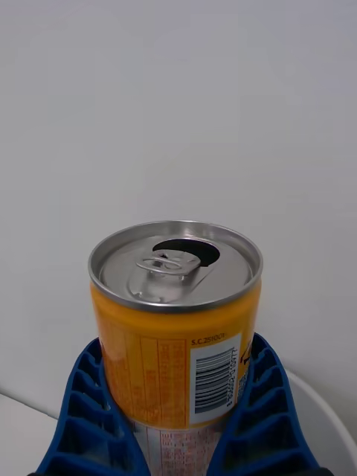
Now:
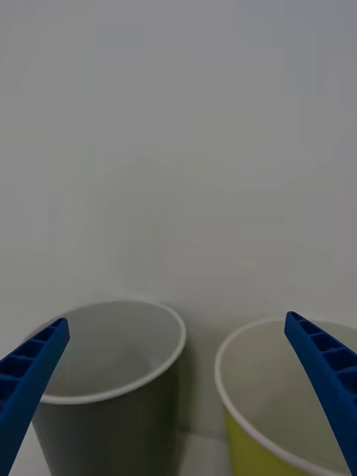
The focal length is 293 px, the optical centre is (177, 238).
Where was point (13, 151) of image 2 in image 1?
[14, 118]
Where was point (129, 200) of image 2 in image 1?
[211, 186]
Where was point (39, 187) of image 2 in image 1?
[61, 173]
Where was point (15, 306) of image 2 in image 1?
[50, 336]
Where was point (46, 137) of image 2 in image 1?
[60, 87]
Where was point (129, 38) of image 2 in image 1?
out of view
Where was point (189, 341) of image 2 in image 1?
hidden
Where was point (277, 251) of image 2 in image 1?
out of view
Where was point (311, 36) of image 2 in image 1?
out of view
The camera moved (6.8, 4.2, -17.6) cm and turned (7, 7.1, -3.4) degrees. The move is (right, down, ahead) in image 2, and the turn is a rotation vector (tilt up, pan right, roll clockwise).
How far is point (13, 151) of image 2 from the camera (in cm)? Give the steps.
Same point in image 1: (14, 118)
Lens distortion: small
Corrected for the turn = (14, 118) rotated by (-7, -7.1, 3.4) degrees = (-21, 140)
Shift in x = -21 − 13 = -34 px
Pixels from centre = -21 − 177 = -198 px
Depth = (focal length × move right − pixels from centre × move ahead) ÷ shift = (293 × 6.8 − (-198) × (-17.6)) ÷ (-34) = (1992.4 − 3484.8) ÷ (-34) = -1492.4 ÷ (-34) = 43.9 cm
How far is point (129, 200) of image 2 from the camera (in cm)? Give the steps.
Same point in image 1: (211, 186)
Lens distortion: small
Corrected for the turn = (211, 186) rotated by (-7, -7.1, 3.4) degrees = (176, 224)
Shift in x = 176 − 129 = 47 px
Pixels from centre = 176 − 177 = -1 px
Depth = (focal length × move right − pixels from centre × move ahead) ÷ shift = (293 × 6.8 − (-1) × (-17.6)) ÷ 47 = (1992.4 − 17.6) ÷ 47 = 1974.8 ÷ 47 = 42.0 cm
